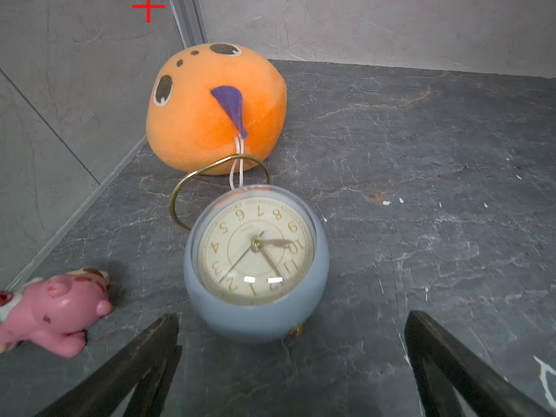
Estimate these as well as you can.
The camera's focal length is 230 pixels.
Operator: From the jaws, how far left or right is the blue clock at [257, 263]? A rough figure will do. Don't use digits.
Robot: Left: twenty millimetres.
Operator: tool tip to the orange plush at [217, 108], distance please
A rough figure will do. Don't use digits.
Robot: One hundred thirty-eight millimetres.
